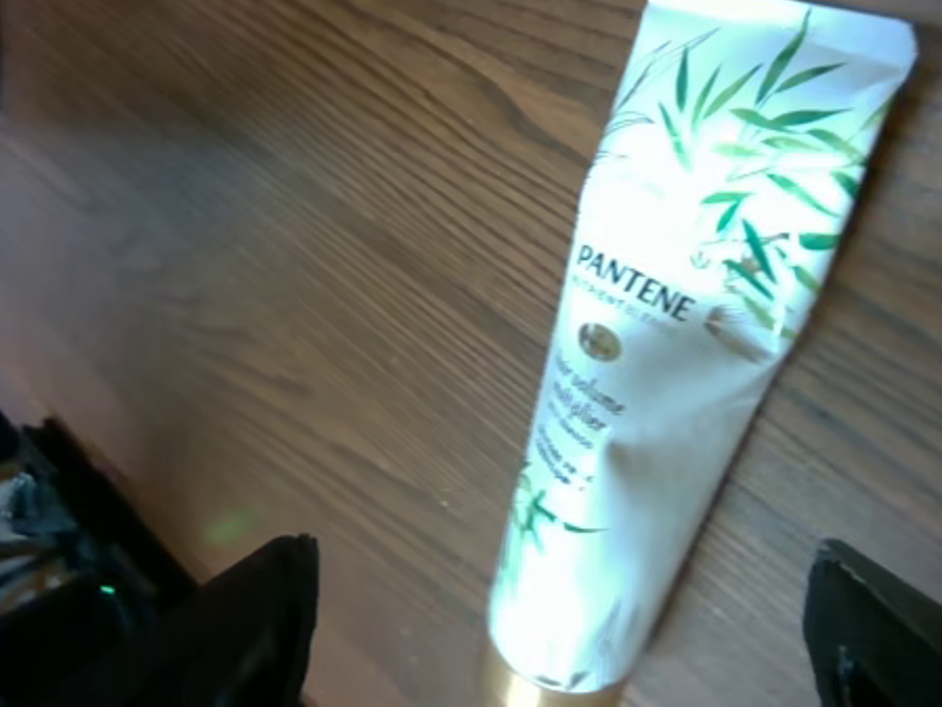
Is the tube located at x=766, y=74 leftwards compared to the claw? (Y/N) N
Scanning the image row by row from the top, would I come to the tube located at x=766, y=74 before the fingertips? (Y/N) Y
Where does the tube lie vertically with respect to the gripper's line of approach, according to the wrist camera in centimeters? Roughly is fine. Up: 6 centimetres
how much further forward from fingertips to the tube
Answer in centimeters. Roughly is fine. 7 centimetres
